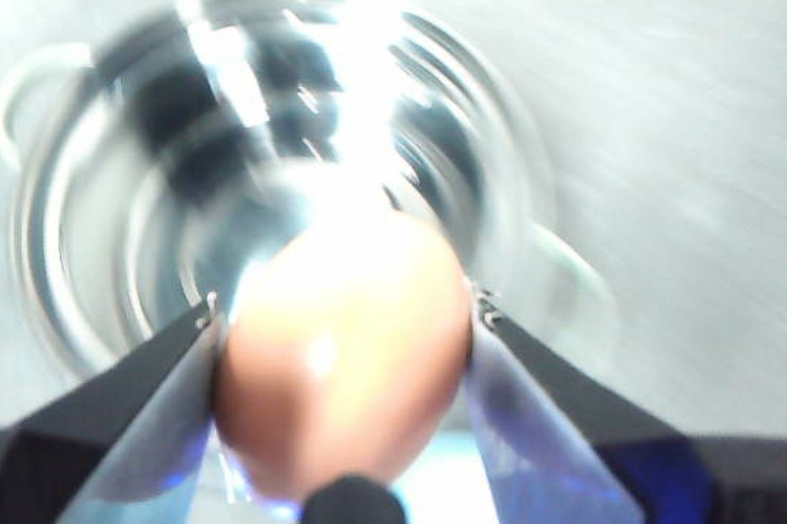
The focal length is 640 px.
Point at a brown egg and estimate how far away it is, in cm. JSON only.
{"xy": [342, 360], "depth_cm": 10.3}
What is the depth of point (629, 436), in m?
0.08
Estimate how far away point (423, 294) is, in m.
0.12
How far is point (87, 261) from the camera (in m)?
0.31
